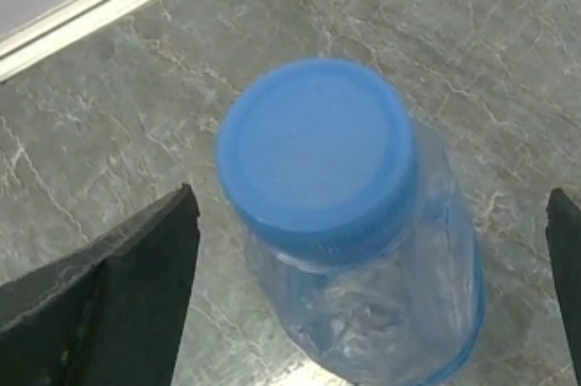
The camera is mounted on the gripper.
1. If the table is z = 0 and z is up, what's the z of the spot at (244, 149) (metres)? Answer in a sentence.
Its height is 0.220 metres.
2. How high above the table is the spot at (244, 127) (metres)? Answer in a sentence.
Its height is 0.220 metres.
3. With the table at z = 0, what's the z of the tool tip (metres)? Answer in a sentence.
The tips are 0.177 metres up.
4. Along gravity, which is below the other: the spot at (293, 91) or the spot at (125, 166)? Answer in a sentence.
It's the spot at (125, 166).
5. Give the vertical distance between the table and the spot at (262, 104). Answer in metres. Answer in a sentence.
It's 0.220 metres up.
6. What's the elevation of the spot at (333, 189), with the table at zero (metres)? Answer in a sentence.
It's 0.220 metres up.
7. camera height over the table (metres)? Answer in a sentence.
It's 0.321 metres up.
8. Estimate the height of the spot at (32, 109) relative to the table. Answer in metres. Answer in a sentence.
It's 0.000 metres up.
